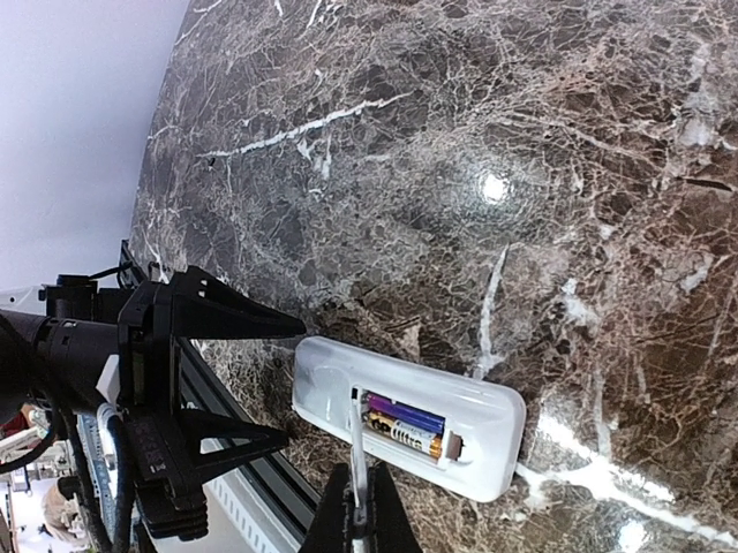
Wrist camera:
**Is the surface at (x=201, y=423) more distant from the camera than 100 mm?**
Yes.

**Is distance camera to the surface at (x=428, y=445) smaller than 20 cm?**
Yes.

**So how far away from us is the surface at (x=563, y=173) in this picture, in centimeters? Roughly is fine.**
13 cm.

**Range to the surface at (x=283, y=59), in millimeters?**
276 mm.

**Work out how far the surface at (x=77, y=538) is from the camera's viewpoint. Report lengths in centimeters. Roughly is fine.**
216 cm.

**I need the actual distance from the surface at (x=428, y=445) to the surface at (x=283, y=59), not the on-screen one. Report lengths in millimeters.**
286 mm.

